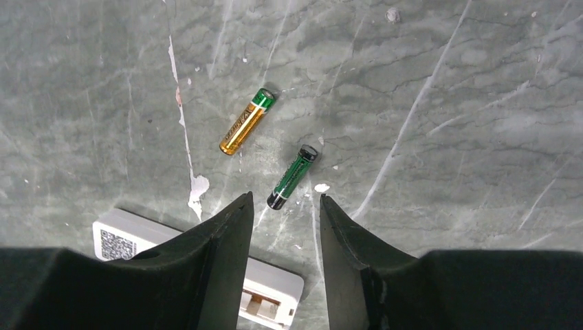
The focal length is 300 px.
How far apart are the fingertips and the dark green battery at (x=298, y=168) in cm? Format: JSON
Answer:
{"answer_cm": 2.2}
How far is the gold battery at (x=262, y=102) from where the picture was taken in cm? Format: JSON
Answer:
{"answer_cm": 15.3}
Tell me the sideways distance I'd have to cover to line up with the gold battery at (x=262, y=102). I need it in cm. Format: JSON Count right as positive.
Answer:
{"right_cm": -1.2}
